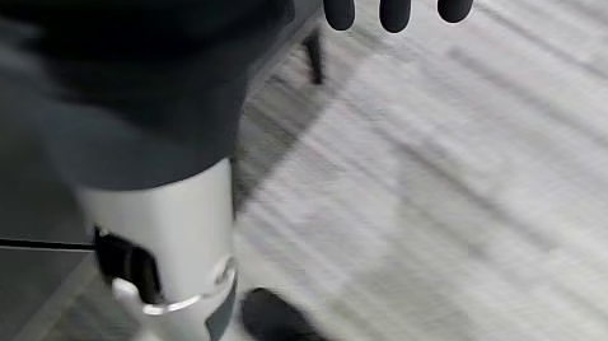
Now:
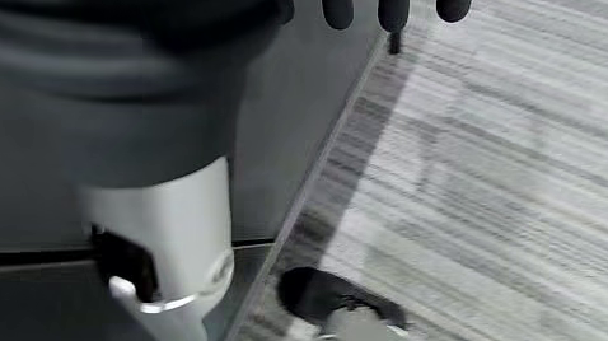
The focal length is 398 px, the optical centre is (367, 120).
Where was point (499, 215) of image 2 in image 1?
[370, 265]
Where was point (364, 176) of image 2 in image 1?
[251, 198]
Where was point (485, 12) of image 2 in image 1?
[411, 65]
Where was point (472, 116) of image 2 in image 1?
[372, 162]
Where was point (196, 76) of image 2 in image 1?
on the gripper
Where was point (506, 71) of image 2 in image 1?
[415, 127]
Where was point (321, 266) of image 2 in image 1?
hidden
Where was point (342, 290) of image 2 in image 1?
hidden
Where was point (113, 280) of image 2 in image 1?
on the gripper
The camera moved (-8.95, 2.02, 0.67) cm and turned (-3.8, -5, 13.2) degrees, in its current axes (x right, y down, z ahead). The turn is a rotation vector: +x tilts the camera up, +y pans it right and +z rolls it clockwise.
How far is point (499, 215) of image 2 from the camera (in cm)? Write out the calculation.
Same point in image 1: (370, 265)
Lens distortion: small
Without the rotation = (370, 265) rotated by (3.8, 5, -13.2) degrees = (434, 229)
Parallax in x = 434 - 499 = -65 px
Pixels from centre = 434 - 367 = 67 px
Depth = (focal length × move right - pixels from centre × move ahead) / parallax = (398 × (-8.95) - 67 × 0.67) / (-65) = (-3562.1 - 44.89) / (-65) = -3606.99 / (-65) = 55.5 cm
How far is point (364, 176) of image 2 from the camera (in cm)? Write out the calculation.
Same point in image 1: (251, 198)
Lens distortion: small
Without the rotation = (251, 198) rotated by (3.8, 5, -13.2) degrees = (306, 190)
Parallax in x = 306 - 364 = -58 px
Pixels from centre = 306 - 367 = -61 px
Depth = (focal length × move right - pixels from centre × move ahead) / parallax = (398 × (-8.95) - (-61) × 0.67) / (-58) = (-3562.1 - (-40.87)) / (-58) = -3521.23 / (-58) = 60.7 cm
